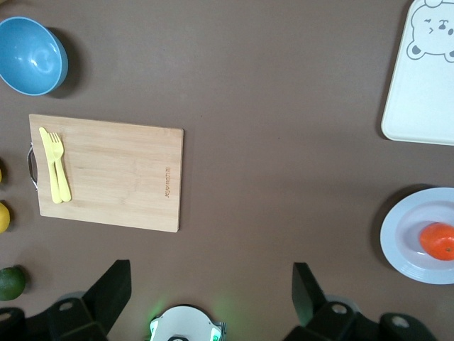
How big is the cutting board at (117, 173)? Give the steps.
Real size ≈ 32.5 cm
Edges: (36, 166), (180, 180)
Apparent size = √((180 - 36)² + (180 - 166)²) = 145 px
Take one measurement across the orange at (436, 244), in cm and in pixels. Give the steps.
Real size ≈ 7.6 cm
Edges: (436, 222), (436, 258)
Apparent size = 258 - 222 = 36 px
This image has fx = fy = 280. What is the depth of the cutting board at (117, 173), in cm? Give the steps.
Depth = focal length × real size / apparent size = 280 × 32.5 / 145 = 62.8 cm
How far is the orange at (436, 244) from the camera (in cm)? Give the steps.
Depth = focal length × real size / apparent size = 280 × 7.6 / 36 = 59.1 cm
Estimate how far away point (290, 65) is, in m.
0.535
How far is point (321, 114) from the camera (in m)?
0.558
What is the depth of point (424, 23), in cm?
50.1
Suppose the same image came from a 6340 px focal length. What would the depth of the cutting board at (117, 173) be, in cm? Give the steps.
Depth = focal length × real size / apparent size = 6340 × 32.5 / 145 = 1421.0 cm
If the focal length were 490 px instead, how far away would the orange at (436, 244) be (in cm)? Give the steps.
Depth = focal length × real size / apparent size = 490 × 7.6 / 36 = 103.4 cm
